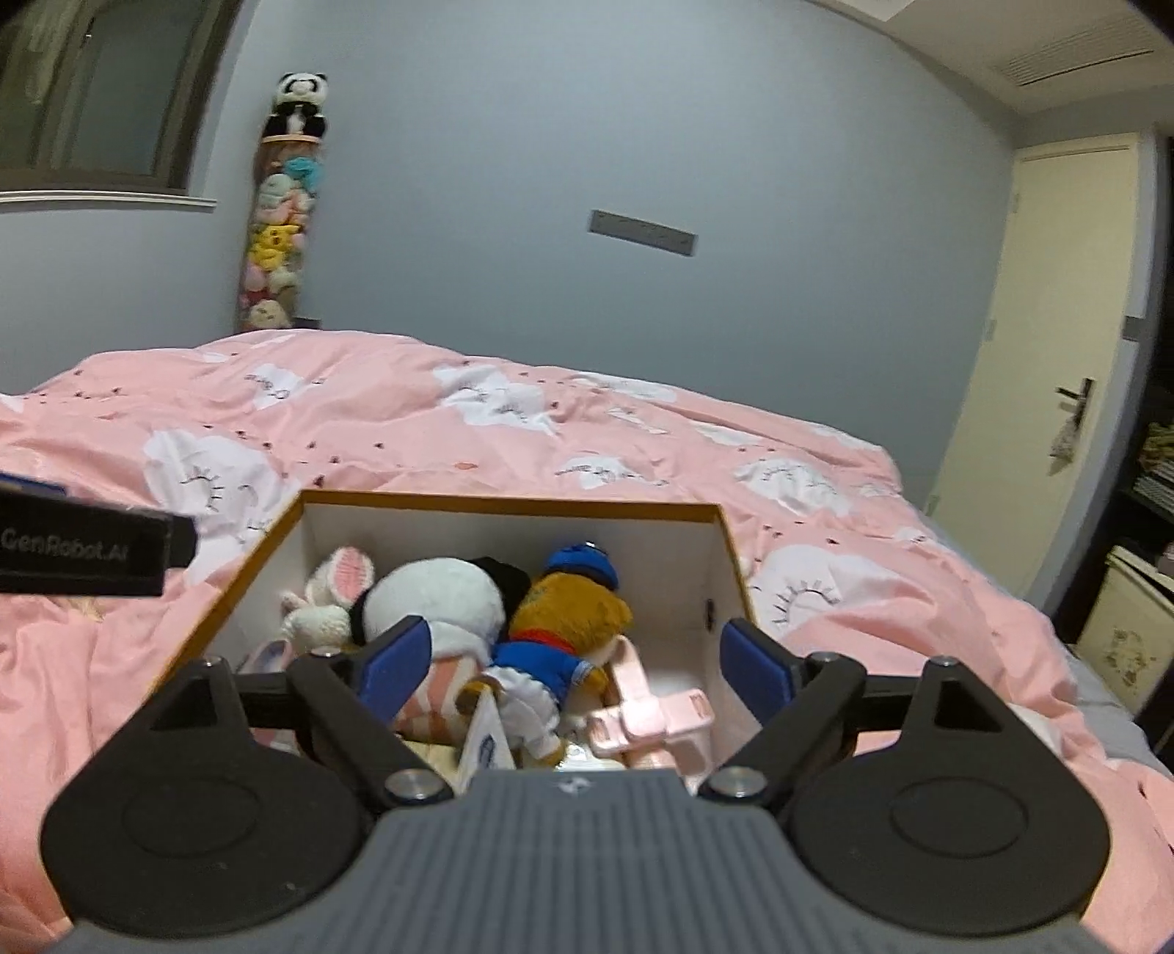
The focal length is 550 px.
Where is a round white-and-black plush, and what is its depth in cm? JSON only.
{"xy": [299, 97], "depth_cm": 159.5}
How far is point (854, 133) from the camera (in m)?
1.773
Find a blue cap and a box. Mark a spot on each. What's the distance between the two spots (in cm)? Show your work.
Blue cap: at (588, 561), depth ≈ 33.9 cm
Box: at (674, 555), depth ≈ 37.3 cm
Offset across the image ≈ 5.9 cm
Depth offset = 37.3 - 33.9 = 3.4 cm
Distance = sqrt(offset across the image^2 + depth offset^2) = sqrt(5.9^2 + 3.4^2) = 6.8 cm
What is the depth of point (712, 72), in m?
1.732
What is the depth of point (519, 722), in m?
0.267
